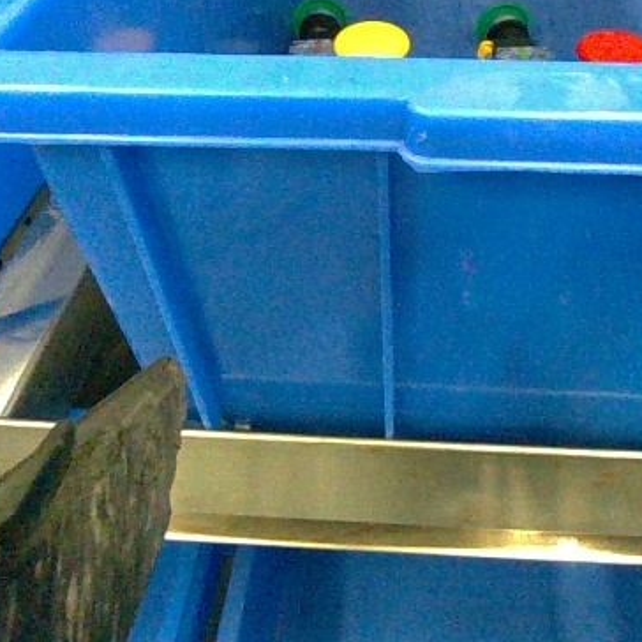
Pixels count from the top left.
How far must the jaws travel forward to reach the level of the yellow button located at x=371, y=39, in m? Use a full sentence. For the fingertips to be even with the yellow button located at x=371, y=39, the arm must advance 0.348 m.
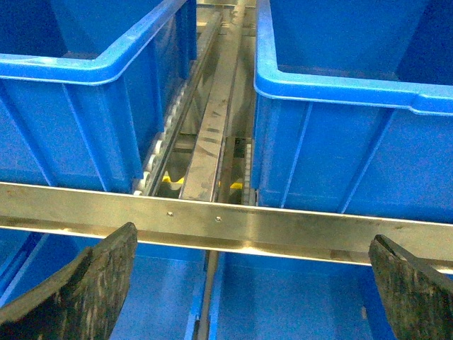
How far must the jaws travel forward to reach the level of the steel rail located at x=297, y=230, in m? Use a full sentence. For the fingertips to be even with the steel rail located at x=297, y=230, the arm must advance 0.158 m.
